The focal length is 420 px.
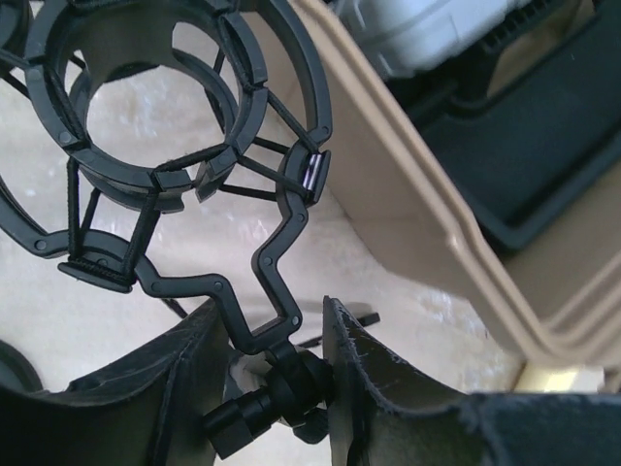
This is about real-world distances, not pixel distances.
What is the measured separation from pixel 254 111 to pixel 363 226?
7.10 inches

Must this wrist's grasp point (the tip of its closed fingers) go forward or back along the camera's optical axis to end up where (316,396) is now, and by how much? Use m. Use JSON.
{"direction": "back", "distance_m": 0.033}

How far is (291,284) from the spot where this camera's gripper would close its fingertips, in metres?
0.164

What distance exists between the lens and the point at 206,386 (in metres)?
0.101

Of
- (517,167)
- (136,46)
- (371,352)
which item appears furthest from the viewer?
(517,167)

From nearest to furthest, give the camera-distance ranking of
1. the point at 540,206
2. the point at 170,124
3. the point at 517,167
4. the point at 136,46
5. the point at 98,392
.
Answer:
the point at 98,392 → the point at 136,46 → the point at 540,206 → the point at 517,167 → the point at 170,124

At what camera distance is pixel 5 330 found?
269 millimetres

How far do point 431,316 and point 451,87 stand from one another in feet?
0.570

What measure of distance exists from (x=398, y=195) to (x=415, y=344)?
193mm

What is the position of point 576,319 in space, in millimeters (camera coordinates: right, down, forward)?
(103, 34, 163)

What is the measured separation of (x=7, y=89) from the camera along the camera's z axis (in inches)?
10.59

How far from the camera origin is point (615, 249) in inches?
7.06

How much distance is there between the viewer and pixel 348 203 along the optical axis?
28.4cm

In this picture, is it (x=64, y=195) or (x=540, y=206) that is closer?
(x=540, y=206)

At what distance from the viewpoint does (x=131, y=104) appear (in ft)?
0.939

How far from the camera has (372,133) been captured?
0.149 meters

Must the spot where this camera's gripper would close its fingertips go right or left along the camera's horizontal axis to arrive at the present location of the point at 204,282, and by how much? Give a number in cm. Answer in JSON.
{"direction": "left", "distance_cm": 1.9}

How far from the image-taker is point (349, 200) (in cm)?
27.7

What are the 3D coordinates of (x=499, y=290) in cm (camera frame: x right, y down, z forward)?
(6.8, 2.1, 15.1)

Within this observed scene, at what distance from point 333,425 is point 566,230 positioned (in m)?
0.173

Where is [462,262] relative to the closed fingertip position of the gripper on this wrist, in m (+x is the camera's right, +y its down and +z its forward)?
(0.066, -0.015, 0.003)

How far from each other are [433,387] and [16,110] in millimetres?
312

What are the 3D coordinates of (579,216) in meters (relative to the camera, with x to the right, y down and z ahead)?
(0.138, -0.009, 0.216)

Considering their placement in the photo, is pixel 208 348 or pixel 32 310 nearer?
pixel 208 348

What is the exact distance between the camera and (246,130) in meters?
0.118

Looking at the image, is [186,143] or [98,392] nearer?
[98,392]

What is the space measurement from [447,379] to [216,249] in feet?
0.696
